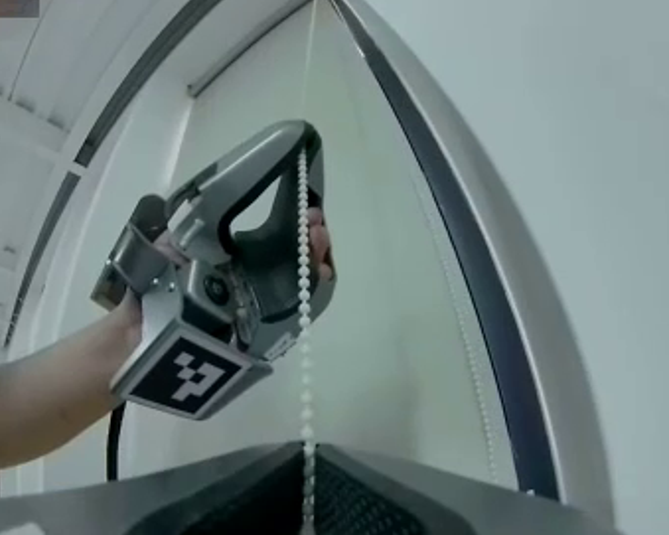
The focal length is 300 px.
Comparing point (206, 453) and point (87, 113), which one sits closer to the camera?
point (206, 453)

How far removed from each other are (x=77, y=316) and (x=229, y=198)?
0.616 meters

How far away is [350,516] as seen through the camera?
0.074 m

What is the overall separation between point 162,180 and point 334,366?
86.7 centimetres

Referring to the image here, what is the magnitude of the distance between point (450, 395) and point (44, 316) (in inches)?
60.47

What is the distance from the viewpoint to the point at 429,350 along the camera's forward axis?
0.957 feet

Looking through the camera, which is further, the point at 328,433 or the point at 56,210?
the point at 56,210

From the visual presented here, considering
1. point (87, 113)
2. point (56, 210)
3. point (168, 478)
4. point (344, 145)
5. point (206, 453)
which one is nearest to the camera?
point (168, 478)

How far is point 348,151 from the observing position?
1.556 feet

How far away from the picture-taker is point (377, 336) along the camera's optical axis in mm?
328

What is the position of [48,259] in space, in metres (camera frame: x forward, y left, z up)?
(1.892, 2.374, 0.139)

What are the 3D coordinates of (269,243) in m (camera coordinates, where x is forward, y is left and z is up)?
(0.196, 0.043, 0.016)

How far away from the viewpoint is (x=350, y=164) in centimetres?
45.9

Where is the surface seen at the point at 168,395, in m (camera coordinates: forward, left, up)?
(0.139, 0.091, -0.069)

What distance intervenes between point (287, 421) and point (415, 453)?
0.165 meters

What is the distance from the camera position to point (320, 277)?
17.6 centimetres

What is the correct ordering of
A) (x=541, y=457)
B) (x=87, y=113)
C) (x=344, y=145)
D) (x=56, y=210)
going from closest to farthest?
(x=541, y=457) < (x=344, y=145) < (x=87, y=113) < (x=56, y=210)

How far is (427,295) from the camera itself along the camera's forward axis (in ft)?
1.038

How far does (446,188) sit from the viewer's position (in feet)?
1.165

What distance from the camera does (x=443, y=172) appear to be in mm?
366

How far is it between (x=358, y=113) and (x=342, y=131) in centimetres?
4.3

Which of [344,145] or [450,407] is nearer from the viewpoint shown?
[450,407]
